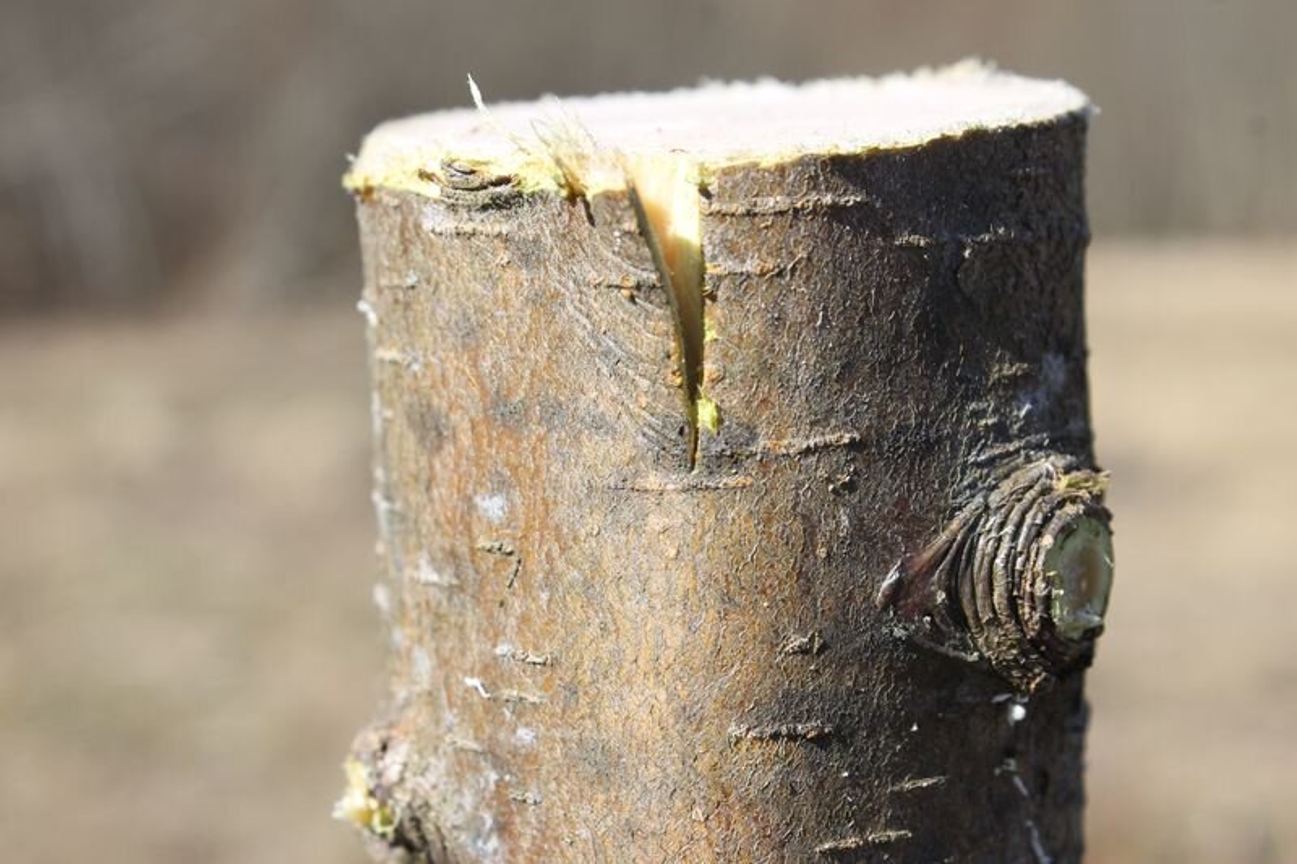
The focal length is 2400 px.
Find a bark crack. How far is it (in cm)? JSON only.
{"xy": [678, 268], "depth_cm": 29.5}
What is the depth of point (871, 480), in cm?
29.6
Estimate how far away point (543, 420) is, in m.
0.298
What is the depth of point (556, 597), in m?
0.300
